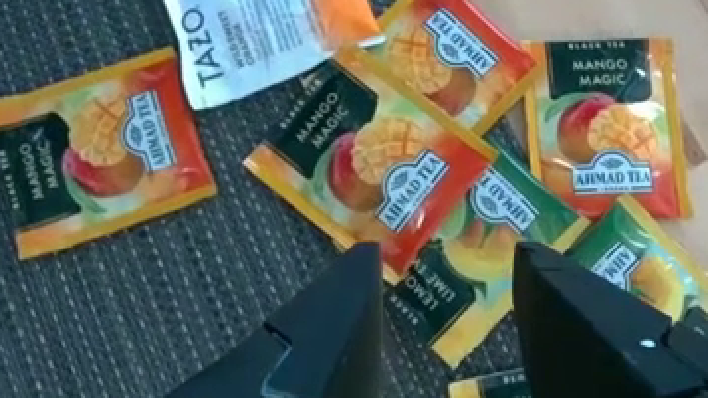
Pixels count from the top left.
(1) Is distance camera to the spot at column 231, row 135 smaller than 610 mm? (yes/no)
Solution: yes
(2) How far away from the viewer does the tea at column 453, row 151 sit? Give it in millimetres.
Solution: 253 mm
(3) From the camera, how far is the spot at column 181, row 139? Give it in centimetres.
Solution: 26.1 cm
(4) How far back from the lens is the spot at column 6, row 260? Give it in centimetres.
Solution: 25.8 cm
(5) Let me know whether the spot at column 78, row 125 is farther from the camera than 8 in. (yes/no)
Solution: yes
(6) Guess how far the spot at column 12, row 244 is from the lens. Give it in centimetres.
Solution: 25.9 cm
